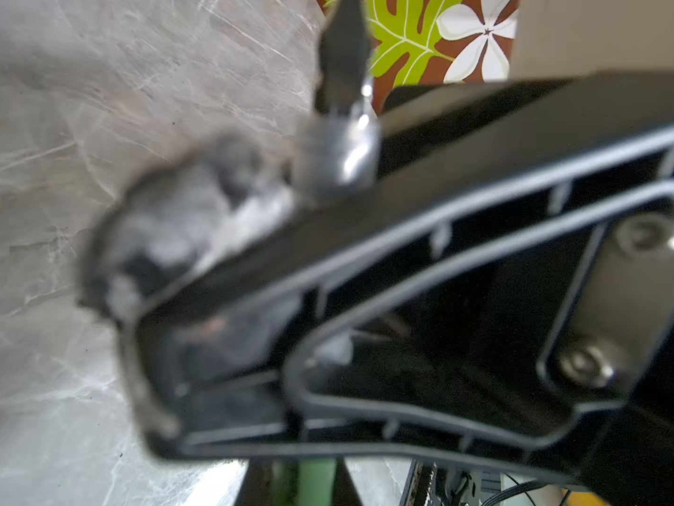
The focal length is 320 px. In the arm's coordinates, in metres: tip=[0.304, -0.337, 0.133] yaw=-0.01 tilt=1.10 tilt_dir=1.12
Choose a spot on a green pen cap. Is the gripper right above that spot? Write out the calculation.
Green pen cap: pixel (311, 491)
Spot straight below the gripper: (290, 445)
Error right in the picture ~ -0.016 m, after correcting for the viewing angle (in raw pixels, the point is right of the landing spot)
Error up in the picture ~ -0.007 m
Picture right, in the arm's axes = (cos(yaw), sin(yaw)) = (cos(-0.01), sin(-0.01)) = (1.000, -0.010)
Picture up, in the arm's axes = (-sin(yaw), cos(yaw)) = (0.010, 1.000)
Move = error right * picture right + error up * picture up = -0.016 * (1.000, -0.010) + (-0.007) * (0.010, 1.000) = (-0.016, -0.007) m
Target = tip + move = (0.304, -0.337) + (-0.016, -0.007) = (0.288, -0.344) m
Distance to move = sqrt((-0.016)**2 + (-0.007)**2) = 0.017 m
Lined up (within 0.02 m)? 0.017 < 0.02, so yes
